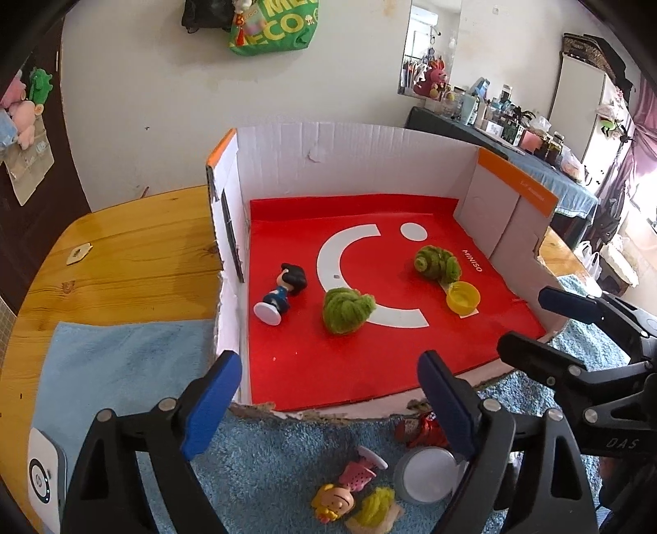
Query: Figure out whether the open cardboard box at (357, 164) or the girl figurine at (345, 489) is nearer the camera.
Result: girl figurine
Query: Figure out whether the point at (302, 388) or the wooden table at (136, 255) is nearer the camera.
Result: point at (302, 388)
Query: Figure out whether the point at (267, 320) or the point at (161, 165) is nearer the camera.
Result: point at (267, 320)
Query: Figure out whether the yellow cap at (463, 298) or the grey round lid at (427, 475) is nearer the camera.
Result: grey round lid
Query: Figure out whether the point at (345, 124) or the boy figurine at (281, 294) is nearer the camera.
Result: boy figurine at (281, 294)
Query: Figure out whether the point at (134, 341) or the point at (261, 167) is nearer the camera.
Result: point at (134, 341)
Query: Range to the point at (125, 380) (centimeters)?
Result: 13.4
